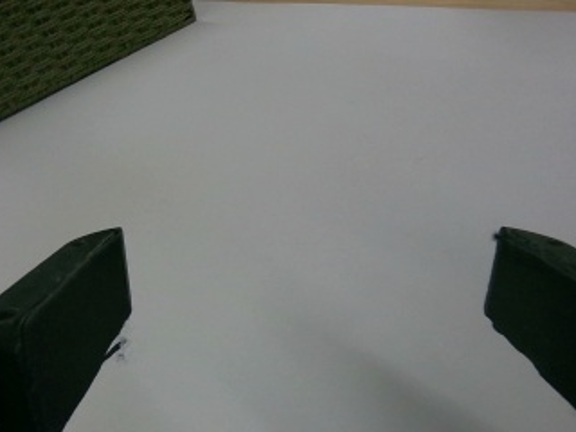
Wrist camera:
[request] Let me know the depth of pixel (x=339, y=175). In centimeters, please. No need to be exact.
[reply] Around 23 centimeters.
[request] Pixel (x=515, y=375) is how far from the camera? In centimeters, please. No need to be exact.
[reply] Looks like 13 centimeters.
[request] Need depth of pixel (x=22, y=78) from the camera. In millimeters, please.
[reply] 400 millimeters, roughly.
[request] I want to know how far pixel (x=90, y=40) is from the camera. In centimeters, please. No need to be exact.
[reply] Roughly 44 centimeters from the viewpoint.
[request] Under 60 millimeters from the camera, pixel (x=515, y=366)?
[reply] no
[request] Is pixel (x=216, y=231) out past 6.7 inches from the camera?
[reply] yes
